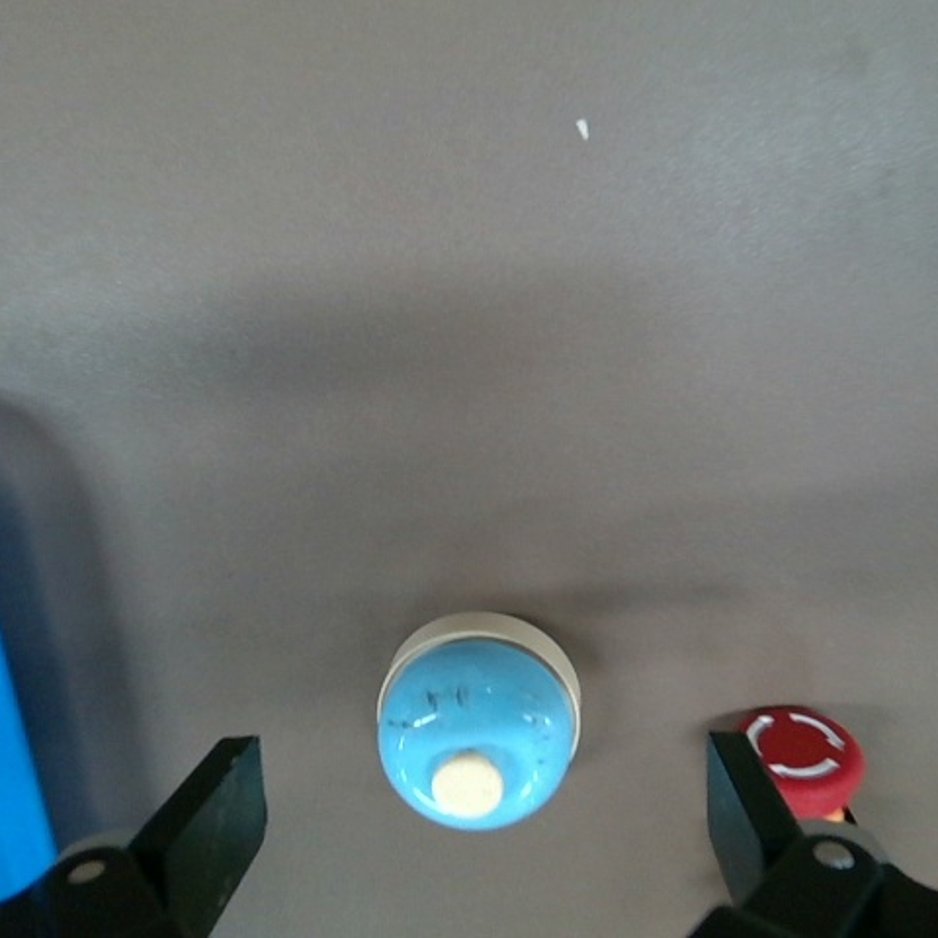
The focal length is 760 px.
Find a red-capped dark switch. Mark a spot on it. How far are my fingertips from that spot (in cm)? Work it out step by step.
Where the fingertips would meet: pixel (484, 747), depth ≈ 16.4 cm
Red-capped dark switch: pixel (810, 753), depth ≈ 22.3 cm
Forward = object depth - fingertip depth = 22.3 - 16.4 = 5.9 cm
Right of the fingertips ≈ 9.2 cm
Down from the fingertips ≈ 2.4 cm
Total distance = sqrt(forward^2 + right^2 + down^2) = sqrt(5.9^2 + 9.2^2 + 2.4^2) = 11.2 cm
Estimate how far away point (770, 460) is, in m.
0.222
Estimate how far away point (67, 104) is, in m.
0.204
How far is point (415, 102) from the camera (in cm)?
20.0
